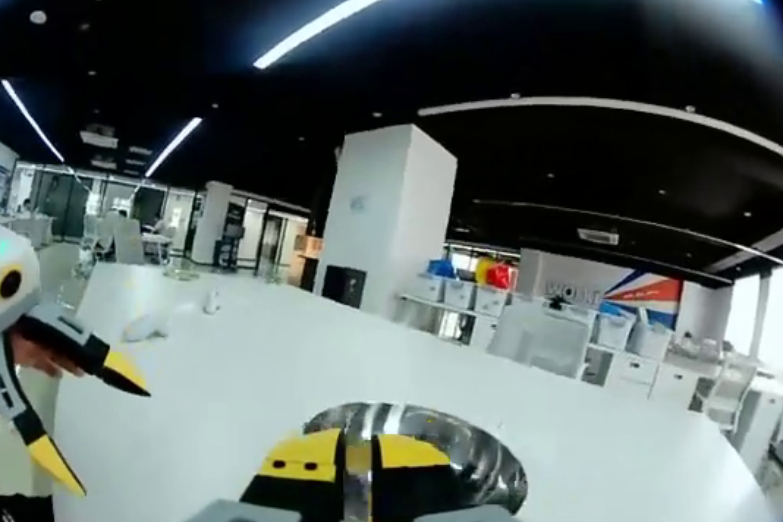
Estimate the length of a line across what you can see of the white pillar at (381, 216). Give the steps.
True size ~ 140.5 cm
Edges: (330, 207), (445, 229)
Size in pixels = sqrt((445 - 330)**2 + (229 - 207)**2) = 117 px
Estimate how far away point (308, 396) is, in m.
0.488
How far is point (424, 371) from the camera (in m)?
0.731
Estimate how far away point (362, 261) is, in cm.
323.4
